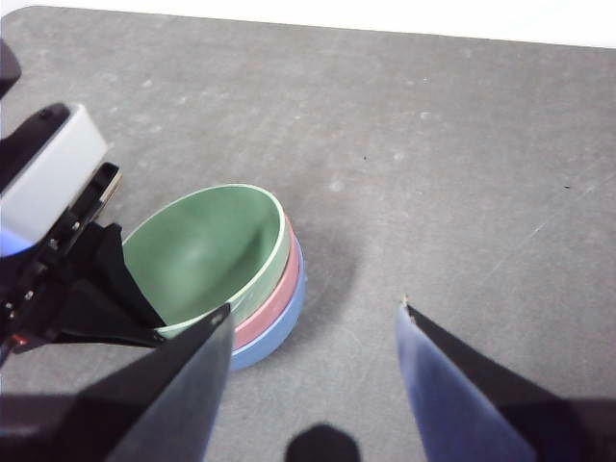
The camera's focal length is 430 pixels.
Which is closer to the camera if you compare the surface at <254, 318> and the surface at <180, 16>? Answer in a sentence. That's the surface at <254, 318>.
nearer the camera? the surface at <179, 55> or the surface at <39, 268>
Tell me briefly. The surface at <39, 268>, I think.
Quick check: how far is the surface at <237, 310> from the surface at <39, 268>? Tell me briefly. Roughly 4 inches.
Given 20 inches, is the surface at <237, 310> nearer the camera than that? Yes
